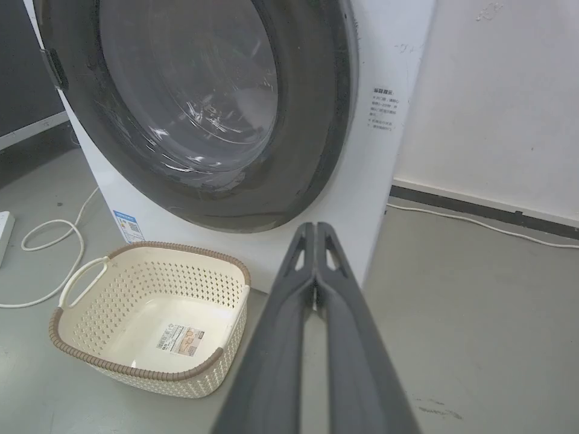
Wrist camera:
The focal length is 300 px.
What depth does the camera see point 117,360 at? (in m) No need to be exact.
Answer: 0.58
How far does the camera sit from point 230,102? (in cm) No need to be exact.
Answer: 46
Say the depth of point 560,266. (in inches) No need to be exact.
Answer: 29
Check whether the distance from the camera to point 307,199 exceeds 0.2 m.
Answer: Yes.
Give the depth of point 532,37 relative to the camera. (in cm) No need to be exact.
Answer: 61
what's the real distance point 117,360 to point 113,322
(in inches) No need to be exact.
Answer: 3
